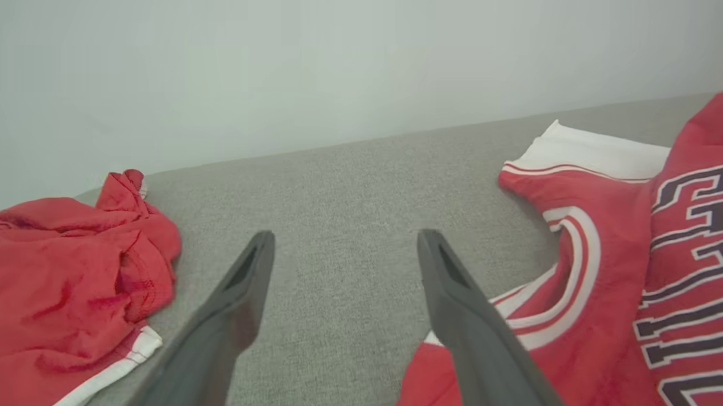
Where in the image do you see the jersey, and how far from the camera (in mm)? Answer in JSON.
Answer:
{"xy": [679, 282], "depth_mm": 188}

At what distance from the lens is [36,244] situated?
21.8 centimetres

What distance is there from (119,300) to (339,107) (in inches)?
16.61

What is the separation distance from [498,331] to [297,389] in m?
0.147

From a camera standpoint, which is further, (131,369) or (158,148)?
(158,148)

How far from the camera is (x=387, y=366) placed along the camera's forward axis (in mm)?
190

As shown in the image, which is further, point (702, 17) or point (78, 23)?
point (702, 17)

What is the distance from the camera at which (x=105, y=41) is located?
1.507 ft

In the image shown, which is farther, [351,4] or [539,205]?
[351,4]

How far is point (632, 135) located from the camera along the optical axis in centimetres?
37.6

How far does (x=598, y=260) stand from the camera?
0.198 metres

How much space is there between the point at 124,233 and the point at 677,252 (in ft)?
1.180

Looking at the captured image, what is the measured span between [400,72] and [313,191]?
0.303 metres

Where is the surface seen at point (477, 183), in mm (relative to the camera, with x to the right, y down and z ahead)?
(101, -16, 318)

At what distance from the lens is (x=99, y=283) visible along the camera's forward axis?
0.217 meters

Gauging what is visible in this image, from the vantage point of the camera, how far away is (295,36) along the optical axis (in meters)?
0.499

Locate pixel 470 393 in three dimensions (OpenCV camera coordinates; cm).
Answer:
(2.3, 4.0, 7.3)

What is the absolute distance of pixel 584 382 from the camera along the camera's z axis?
0.160 m
